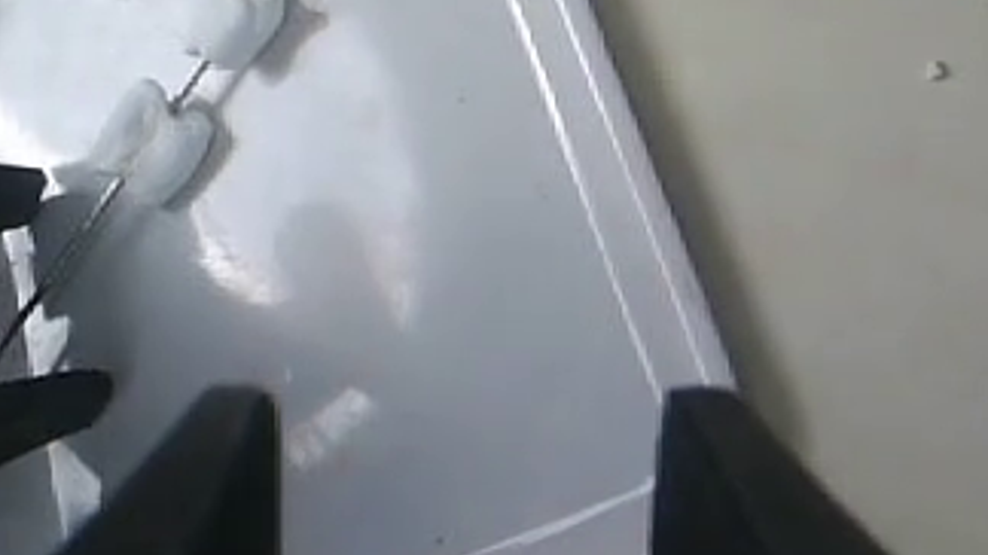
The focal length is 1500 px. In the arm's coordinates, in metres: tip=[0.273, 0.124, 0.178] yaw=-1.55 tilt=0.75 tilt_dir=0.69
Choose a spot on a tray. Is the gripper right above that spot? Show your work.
Tray: pixel (425, 248)
Where the gripper would land: (966, 459)
Offset right in the picture ≈ -0.118 m
Offset up in the picture ≈ 0.043 m
Picture right, in the arm's axes = (cos(yaw), sin(yaw)) = (cos(-1.55), sin(-1.55)) = (0.021, -1.000)
Picture up, in the arm's axes = (-sin(yaw), cos(yaw)) = (1.000, 0.021)
Move = offset right × picture right + offset up × picture up = -0.118 × (0.021, -1.000) + 0.043 × (1.000, 0.021) = (0.041, 0.119) m
Target = tip + move = (0.273, 0.124) + (0.041, 0.119) = (0.314, 0.243) m
Length of the move = √(0.041² + 0.119²) = 0.126 m
Lined up (within 0.02 m)? 0.126 ≥ 0.02, so no
